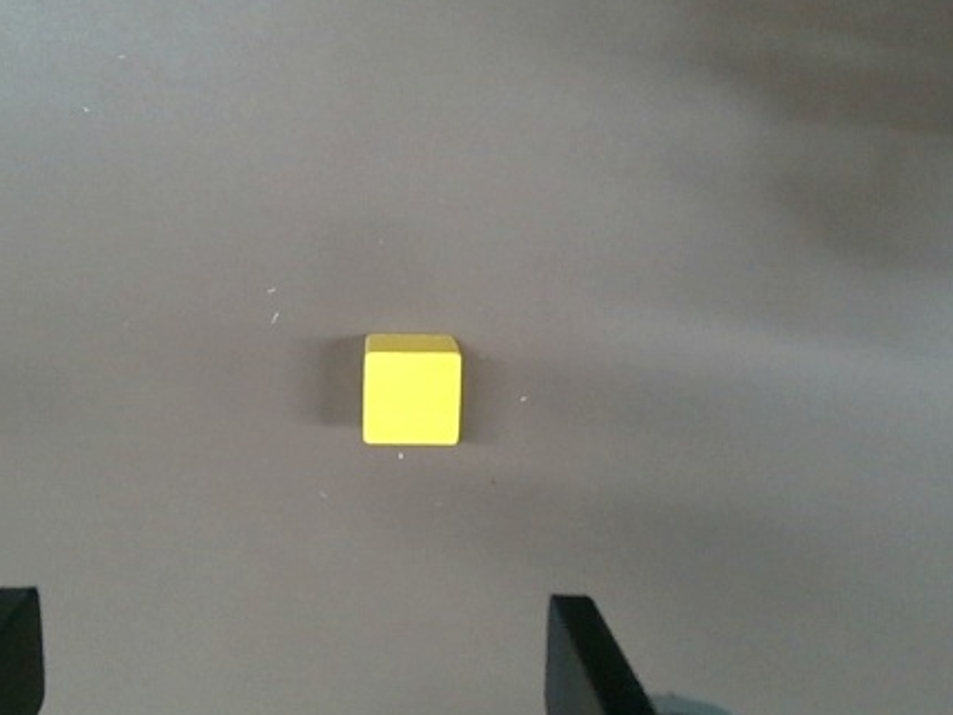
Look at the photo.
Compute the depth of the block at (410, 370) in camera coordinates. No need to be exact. 17 inches
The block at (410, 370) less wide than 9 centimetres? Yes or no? Yes
